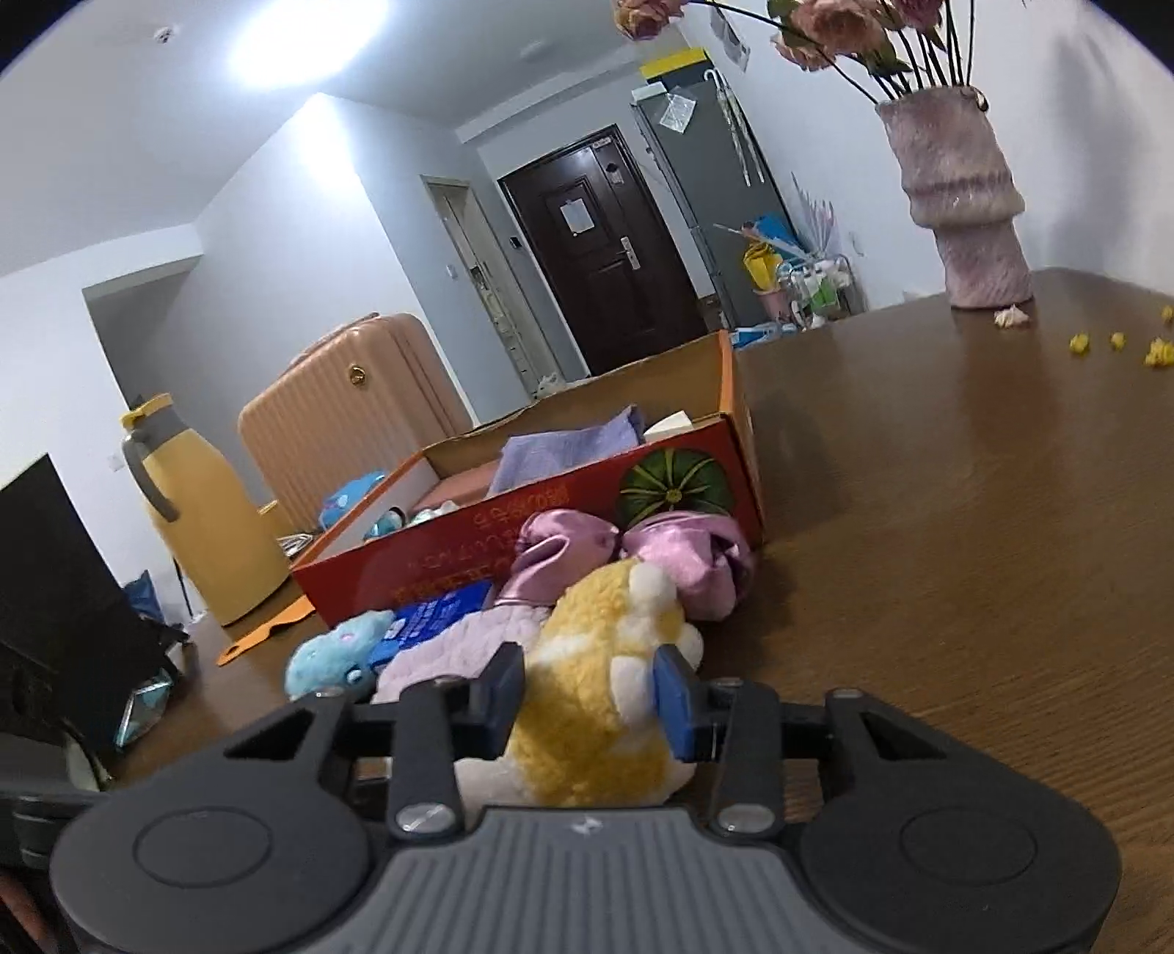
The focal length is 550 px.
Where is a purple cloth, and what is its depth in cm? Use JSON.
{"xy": [566, 448], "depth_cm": 44.7}
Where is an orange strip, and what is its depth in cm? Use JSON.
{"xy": [265, 632], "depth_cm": 49.1}
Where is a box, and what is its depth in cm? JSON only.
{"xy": [558, 497], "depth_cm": 26.9}
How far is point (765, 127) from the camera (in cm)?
189.7
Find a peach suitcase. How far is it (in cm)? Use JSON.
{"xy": [353, 419], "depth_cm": 63.1}
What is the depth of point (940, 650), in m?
0.159
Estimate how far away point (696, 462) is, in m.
0.245
